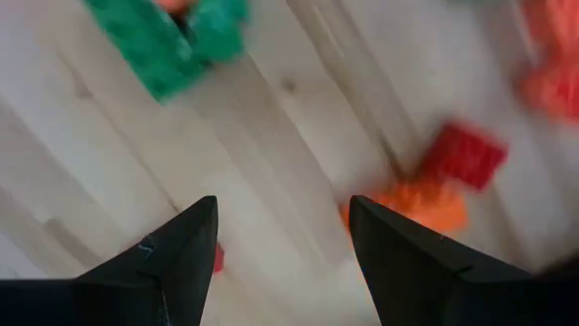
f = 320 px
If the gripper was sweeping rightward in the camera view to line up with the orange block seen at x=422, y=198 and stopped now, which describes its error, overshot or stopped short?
stopped short
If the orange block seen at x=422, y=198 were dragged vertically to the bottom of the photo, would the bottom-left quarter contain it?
no
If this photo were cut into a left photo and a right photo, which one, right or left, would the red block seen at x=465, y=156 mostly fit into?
right
